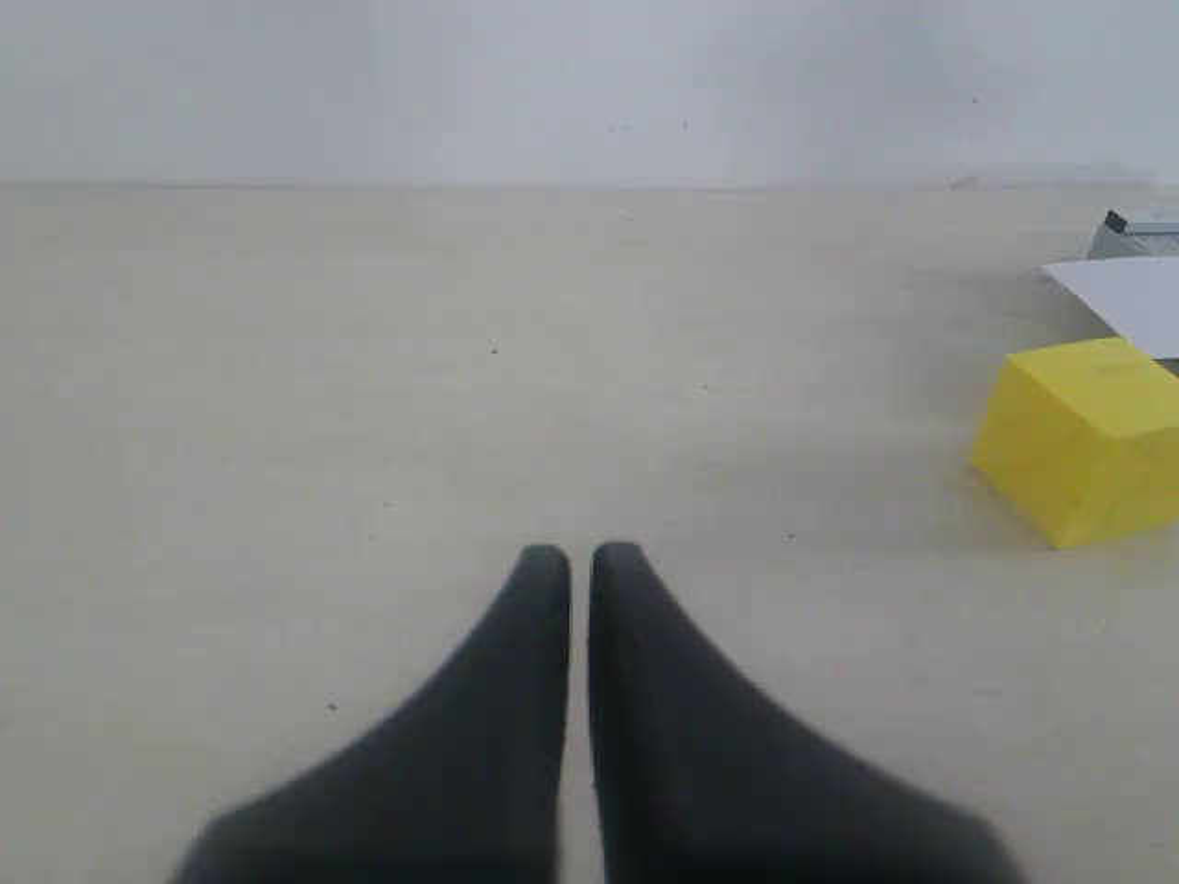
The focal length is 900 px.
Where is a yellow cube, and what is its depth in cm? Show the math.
Pixel: (1084, 439)
Endpoints: (1074, 343), (1074, 546)
Size in pixels = 546 - 343 = 203 px
True size: about 8.6 cm
Distance = focal length * true size / size in pixels = 900 * 8.6 / 203 = 38.1 cm
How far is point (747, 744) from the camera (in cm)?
7.0
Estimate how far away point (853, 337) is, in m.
0.521
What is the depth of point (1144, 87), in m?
0.667
